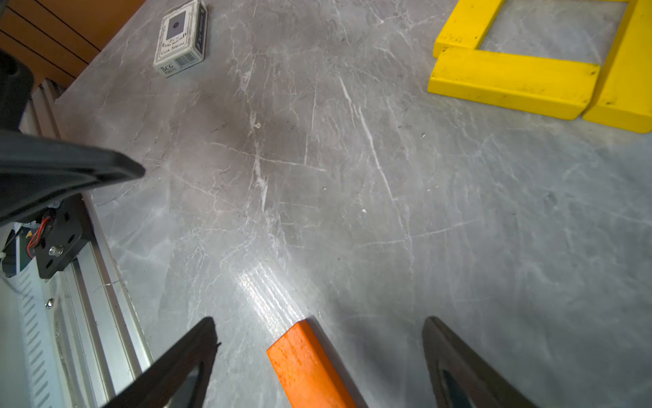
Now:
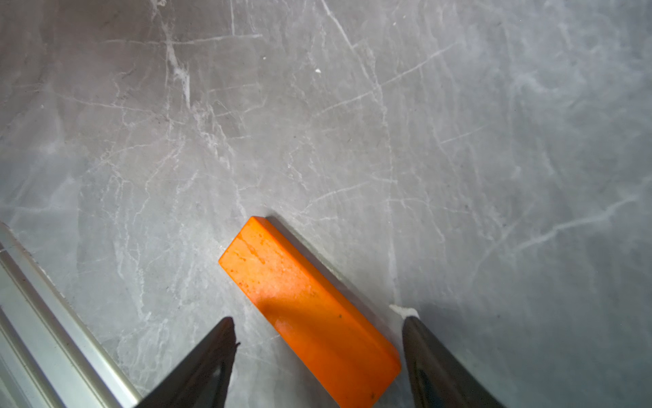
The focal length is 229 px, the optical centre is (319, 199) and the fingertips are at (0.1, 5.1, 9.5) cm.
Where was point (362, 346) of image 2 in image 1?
out of view
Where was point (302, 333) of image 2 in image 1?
out of view
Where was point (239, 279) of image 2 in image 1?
[280, 372]
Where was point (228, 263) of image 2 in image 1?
[274, 356]
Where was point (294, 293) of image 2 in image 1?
[320, 400]
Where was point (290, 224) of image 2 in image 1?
[324, 331]
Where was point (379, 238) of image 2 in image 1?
[394, 367]
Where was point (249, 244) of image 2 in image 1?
[292, 345]
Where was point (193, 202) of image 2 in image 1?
[253, 288]
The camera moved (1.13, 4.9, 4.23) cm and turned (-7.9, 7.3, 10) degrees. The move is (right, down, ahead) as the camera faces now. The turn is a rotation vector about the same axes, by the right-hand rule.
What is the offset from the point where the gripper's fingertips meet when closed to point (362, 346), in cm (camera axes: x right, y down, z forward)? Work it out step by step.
Same point in image 1: out of view, so can't triangulate
Depth ~ 9.4 cm
Right of the camera ~ 1.8 cm
Down from the camera ~ 5.6 cm
From the fingertips = (right, down, depth) - fingertips = (1.8, 5.6, 9.4) - (0.1, 5.1, 9.5) = (1.7, 0.5, -0.1) cm
Would the fingertips close on that exact spot? yes
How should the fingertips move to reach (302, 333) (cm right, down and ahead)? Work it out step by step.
Same point in image 1: out of view, so can't triangulate
Depth ~ 10.0 cm
Right of the camera ~ -0.7 cm
Down from the camera ~ 5.5 cm
From the fingertips = (right, down, depth) - fingertips = (-0.7, 5.5, 10.0) - (0.1, 5.1, 9.5) = (-0.8, 0.4, 0.5) cm
Would the fingertips close on that exact spot? yes
